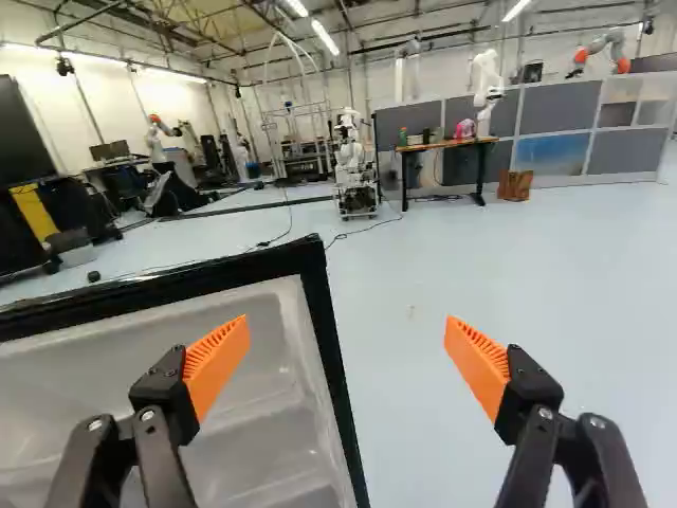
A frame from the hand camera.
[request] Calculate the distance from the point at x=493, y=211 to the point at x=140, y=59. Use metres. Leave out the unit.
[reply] 8.729
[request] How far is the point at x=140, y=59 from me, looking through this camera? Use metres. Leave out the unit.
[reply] 6.017
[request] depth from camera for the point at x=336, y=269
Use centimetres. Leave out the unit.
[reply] 202.2
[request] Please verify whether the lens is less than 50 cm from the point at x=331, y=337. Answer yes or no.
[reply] Yes
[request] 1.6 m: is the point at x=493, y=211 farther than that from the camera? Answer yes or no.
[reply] Yes
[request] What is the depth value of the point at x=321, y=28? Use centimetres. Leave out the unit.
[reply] 562.3
